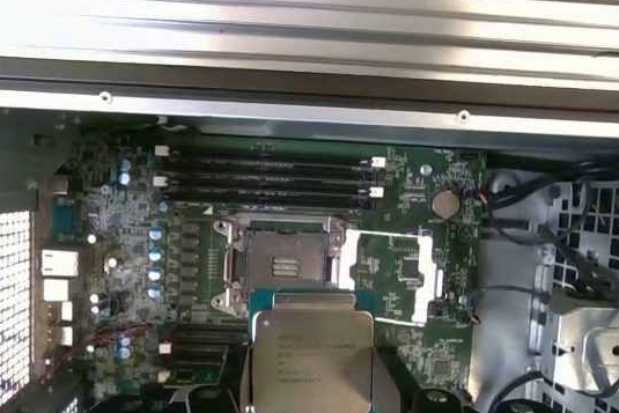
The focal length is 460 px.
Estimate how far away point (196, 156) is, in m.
0.32
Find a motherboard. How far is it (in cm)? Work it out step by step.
Position in the image: (191, 220)
Edges: (91, 260), (478, 249)
Size in the image = sqrt((478 - 91)^2 + (260 - 249)^2) = 387 px
Actual size ≈ 28.1 cm
Distance = focal length * actual size / size in the image = 460 * 28.1 / 387 = 33.4 cm
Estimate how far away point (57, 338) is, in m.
0.31
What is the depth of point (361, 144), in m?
0.33
